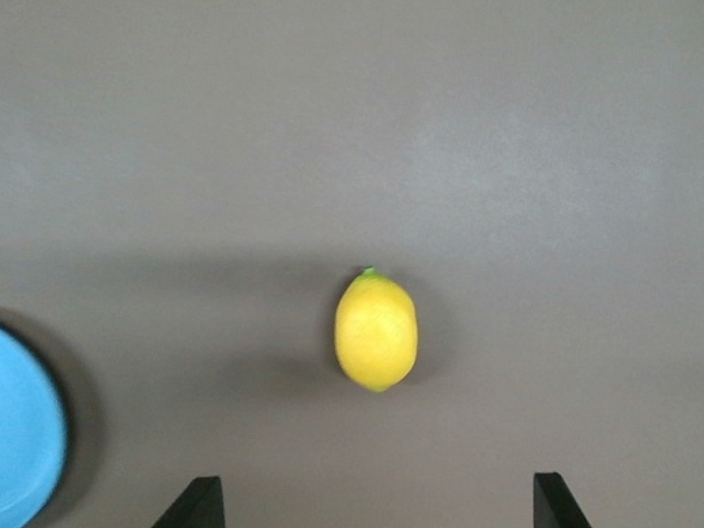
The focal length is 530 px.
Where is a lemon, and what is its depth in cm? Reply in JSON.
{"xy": [376, 321], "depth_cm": 36.9}
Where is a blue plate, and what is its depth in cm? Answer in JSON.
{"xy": [19, 408], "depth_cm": 41.4}
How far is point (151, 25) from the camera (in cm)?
39.1
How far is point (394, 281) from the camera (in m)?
0.42
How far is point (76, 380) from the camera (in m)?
0.42
